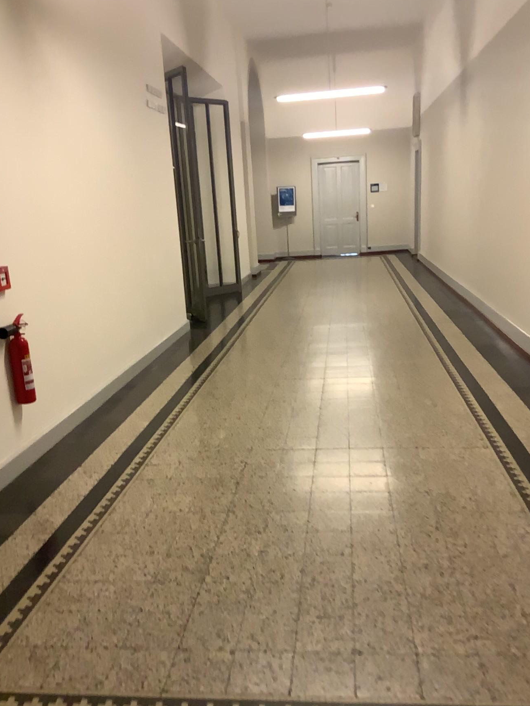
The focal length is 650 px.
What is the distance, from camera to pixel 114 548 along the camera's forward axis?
2901 mm

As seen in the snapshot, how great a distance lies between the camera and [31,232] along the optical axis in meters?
4.16

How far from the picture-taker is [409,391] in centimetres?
482

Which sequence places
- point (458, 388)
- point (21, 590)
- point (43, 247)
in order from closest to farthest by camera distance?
point (21, 590) < point (43, 247) < point (458, 388)

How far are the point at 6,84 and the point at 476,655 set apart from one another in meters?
3.83

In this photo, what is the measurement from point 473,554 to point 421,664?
28.2 inches

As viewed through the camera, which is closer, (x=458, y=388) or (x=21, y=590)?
(x=21, y=590)

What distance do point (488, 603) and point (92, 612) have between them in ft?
4.80

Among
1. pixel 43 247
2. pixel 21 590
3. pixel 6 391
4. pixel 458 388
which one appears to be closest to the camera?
pixel 21 590

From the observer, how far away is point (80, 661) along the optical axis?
2.18 meters

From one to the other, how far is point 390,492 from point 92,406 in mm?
2590

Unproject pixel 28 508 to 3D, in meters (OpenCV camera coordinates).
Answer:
(-1.22, 0.80, 3.37)

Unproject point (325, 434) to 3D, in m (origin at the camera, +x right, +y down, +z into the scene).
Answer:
(0.39, 0.52, 4.12)

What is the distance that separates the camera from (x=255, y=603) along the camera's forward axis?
2440 millimetres

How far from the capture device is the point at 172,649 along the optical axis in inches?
87.3

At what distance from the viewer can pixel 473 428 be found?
160 inches

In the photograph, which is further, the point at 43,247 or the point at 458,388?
the point at 458,388

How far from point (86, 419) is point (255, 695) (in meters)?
3.07

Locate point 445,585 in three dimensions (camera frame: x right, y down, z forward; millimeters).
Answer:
(691, 887, 2484)

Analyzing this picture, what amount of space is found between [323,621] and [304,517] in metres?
0.78

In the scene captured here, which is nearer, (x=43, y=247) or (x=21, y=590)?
(x=21, y=590)

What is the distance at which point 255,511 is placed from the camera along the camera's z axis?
10.4 ft

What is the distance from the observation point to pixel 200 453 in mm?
3931
